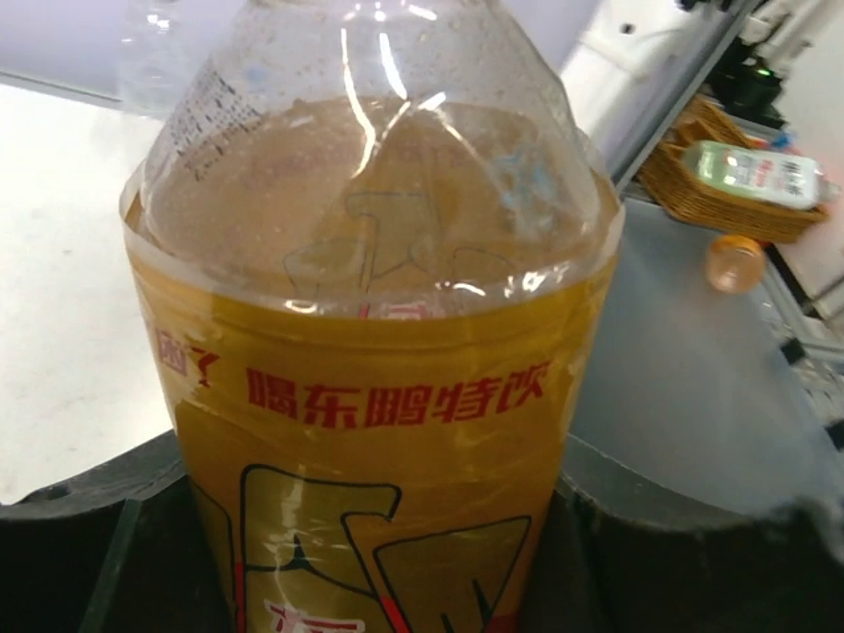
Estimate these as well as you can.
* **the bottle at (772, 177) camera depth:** 813 millimeters
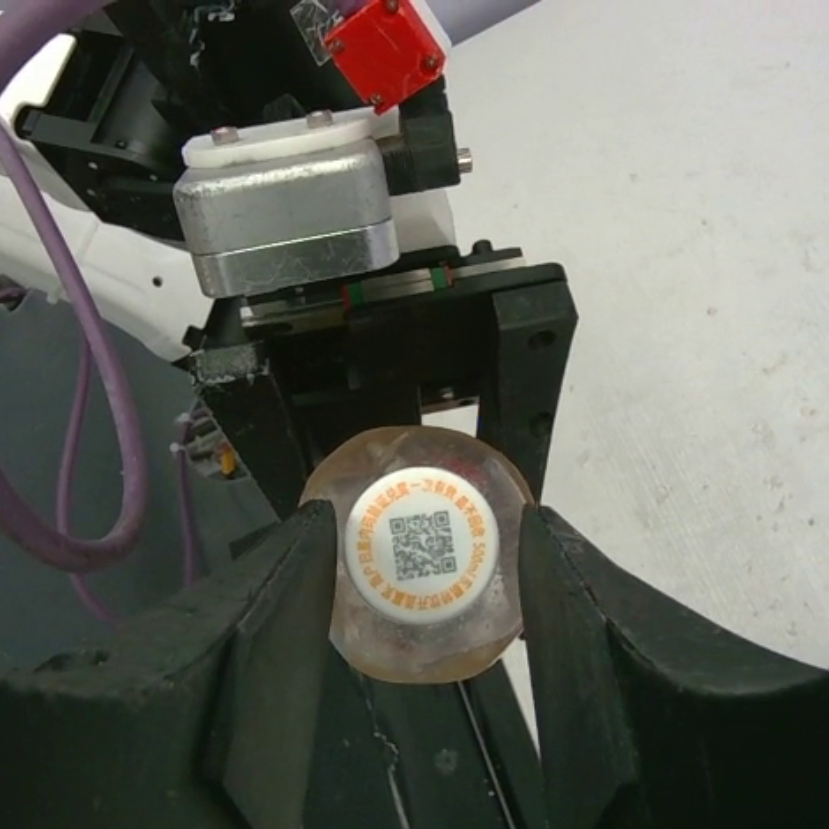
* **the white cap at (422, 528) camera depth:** 145 millimeters
